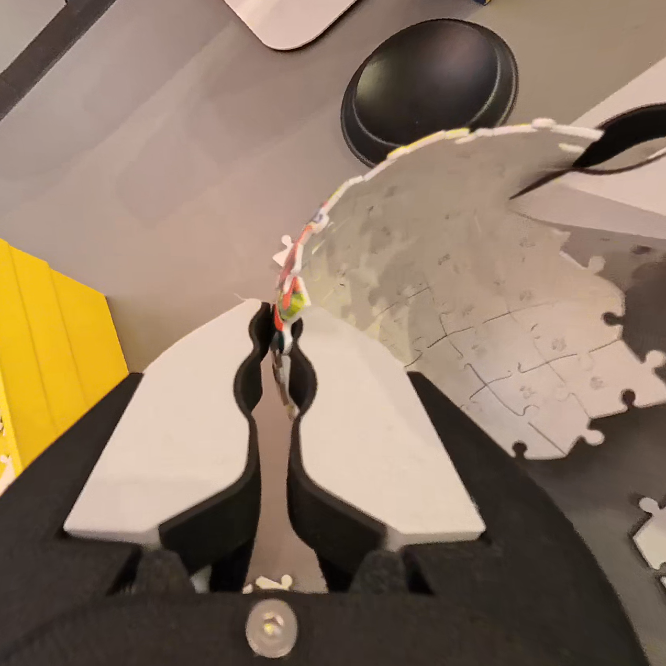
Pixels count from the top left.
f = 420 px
direct distance the surface at (x=604, y=551)–the surface at (x=372, y=78):
0.251m
closer to viewer the surface at (x=176, y=37) vs the surface at (x=604, y=551):
the surface at (x=604, y=551)
the surface at (x=372, y=78) distance from viewpoint:
0.240m
depth of the surface at (x=572, y=71):
0.226m
Distance (the surface at (x=13, y=356), the surface at (x=497, y=437)):
0.215m
